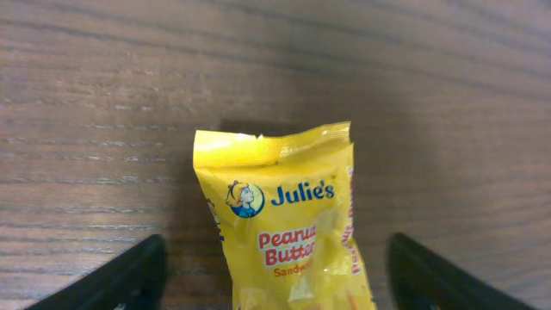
**how far between the point at column 127, row 73 and the point at column 335, row 229
Report lengths in centimetres. Answer in JSON.**
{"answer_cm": 11.1}

**Where along the depth axis is the point at column 127, row 73, counting from the camera, in centimetres? Answer in JSON.**
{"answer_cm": 12.5}

**Depth of the point at column 335, row 229 from the viewer, in centimetres? Answer in JSON.**
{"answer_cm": 10.2}

**Next: the point at column 219, row 126 or the point at column 396, row 27, which is closer to the camera? Answer in JSON.**
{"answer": "point at column 219, row 126"}

**Please report the distance between the lens and the point at column 450, row 178. Report lengths in centimetres. Answer in JSON.**
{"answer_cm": 14.1}

**Estimate the camera's range to the point at column 21, row 162. Report lengths in centimetres. Answer in JSON.**
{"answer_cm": 11.0}

**Work out how far the point at column 118, row 46 is from the camera's viewpoint. Report lengths in centimetres. Answer in JSON.**
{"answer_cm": 12.7}

